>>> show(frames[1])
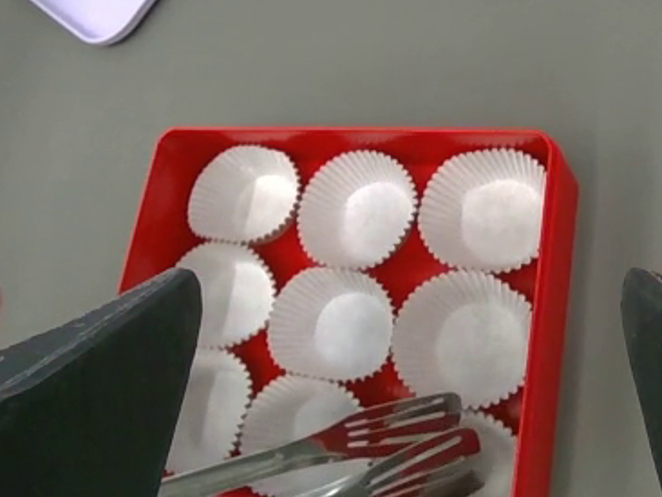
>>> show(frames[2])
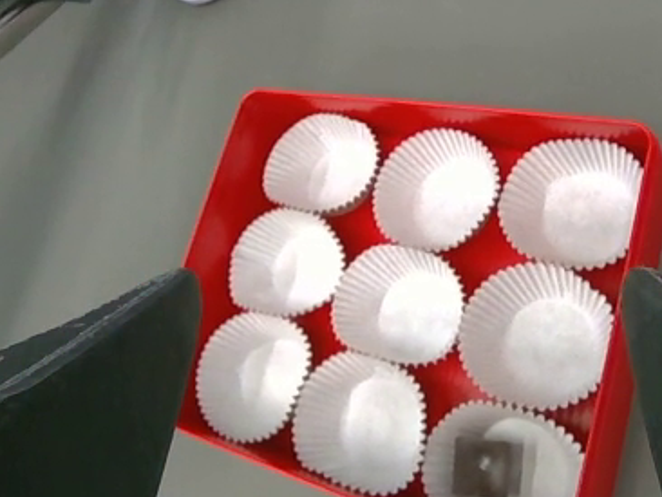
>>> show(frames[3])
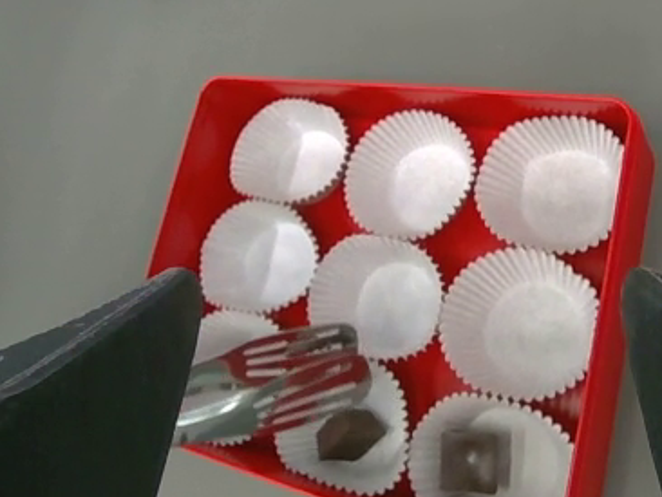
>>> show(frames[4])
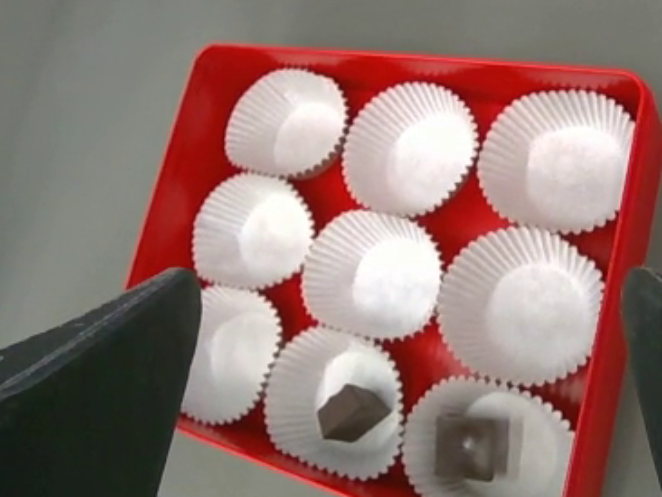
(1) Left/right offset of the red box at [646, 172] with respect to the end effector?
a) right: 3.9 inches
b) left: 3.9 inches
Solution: a) right: 3.9 inches
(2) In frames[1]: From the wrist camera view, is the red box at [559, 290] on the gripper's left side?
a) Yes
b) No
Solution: b) No
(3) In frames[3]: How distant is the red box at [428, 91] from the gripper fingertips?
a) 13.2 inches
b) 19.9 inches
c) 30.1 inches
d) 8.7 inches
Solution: d) 8.7 inches
